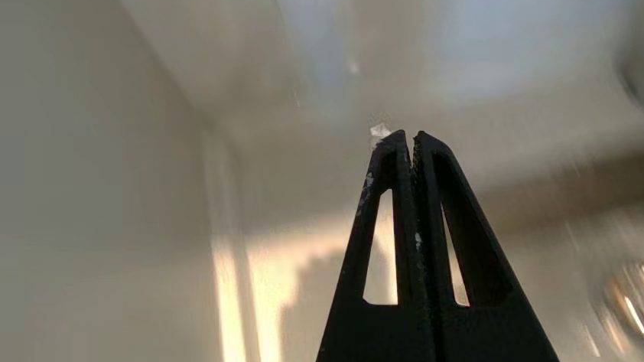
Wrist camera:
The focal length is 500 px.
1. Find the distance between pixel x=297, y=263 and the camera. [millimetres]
453
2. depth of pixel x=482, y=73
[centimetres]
49.3
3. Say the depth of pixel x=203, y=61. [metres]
0.436
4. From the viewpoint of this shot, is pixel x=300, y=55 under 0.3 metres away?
No
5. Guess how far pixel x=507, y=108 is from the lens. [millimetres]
513
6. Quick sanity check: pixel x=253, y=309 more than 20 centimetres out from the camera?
Yes
